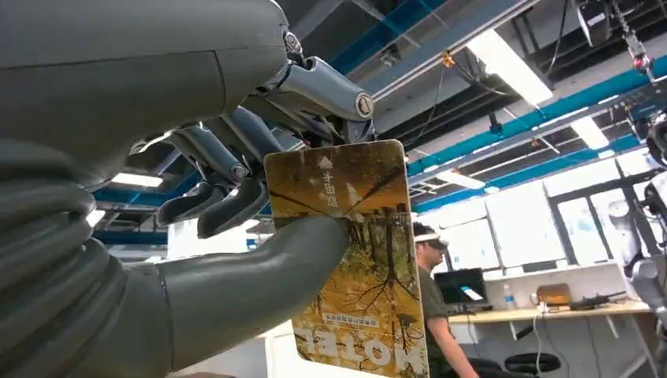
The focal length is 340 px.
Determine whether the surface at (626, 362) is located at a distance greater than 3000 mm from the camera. no
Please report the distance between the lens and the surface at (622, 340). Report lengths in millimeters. I'd estimate 1843 mm.
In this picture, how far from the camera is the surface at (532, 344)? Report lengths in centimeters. 212 cm, roughly.
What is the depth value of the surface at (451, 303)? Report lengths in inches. 104 in from the camera.
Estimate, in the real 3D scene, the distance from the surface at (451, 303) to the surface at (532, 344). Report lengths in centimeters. Best guess: 63 cm.
